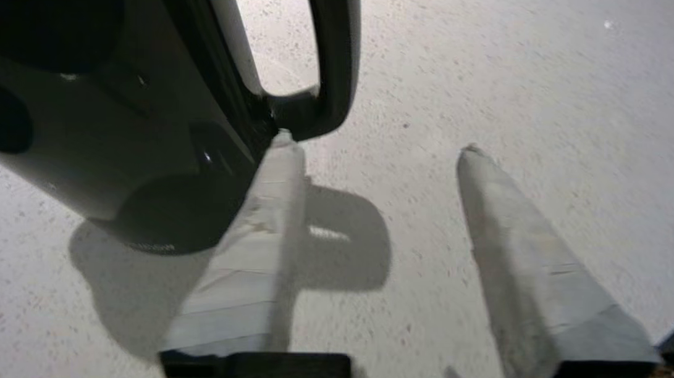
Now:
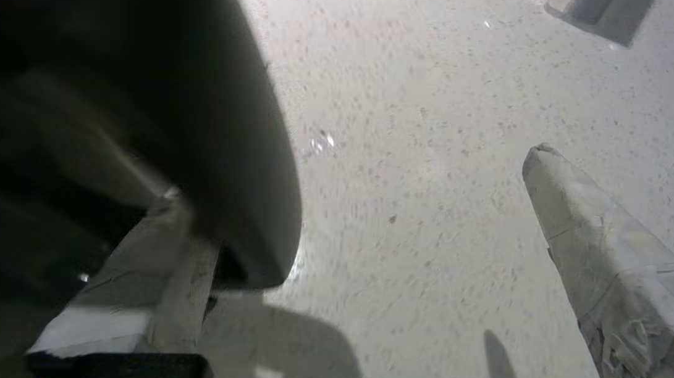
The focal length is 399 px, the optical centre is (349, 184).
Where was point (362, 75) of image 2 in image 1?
[377, 22]
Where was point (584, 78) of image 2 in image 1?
[556, 21]
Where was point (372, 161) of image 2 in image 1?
[388, 85]
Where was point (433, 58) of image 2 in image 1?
[434, 8]
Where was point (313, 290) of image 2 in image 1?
[348, 176]
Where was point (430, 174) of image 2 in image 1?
[433, 94]
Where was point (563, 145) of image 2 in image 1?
[538, 72]
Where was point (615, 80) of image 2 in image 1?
[581, 22]
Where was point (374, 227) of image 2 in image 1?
[392, 132]
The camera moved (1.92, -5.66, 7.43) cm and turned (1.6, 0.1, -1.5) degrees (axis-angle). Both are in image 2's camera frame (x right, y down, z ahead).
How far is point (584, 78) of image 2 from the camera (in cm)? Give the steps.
Match in image 1: (556, 21)
Lens distortion: small
Without the rotation = (556, 21) rotated by (-1.6, -0.1, 1.5) degrees = (557, 39)
Parallax in y = 39 - 78 = -39 px
Pixels from centre = 39 - 184 = -145 px
Depth = (focal length * move down - pixels from centre * move ahead) / parallax = (399 * (-5.66) - (-145) * 7.43) / (-39) = (-2258.34 - (-1077.35)) / (-39) = -1180.99 / (-39) = 30.3 cm
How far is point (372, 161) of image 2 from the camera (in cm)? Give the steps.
Match in image 1: (388, 85)
Lens distortion: small
Without the rotation = (388, 85) rotated by (-1.6, -0.1, 1.5) degrees = (389, 98)
Parallax in y = 98 - 161 = -63 px
Pixels from centre = 98 - 184 = -86 px
Depth = (focal length * move down - pixels from centre * move ahead) / parallax = (399 * (-5.66) - (-86) * 7.43) / (-63) = (-2258.34 - (-638.98)) / (-63) = -1619.36 / (-63) = 25.7 cm
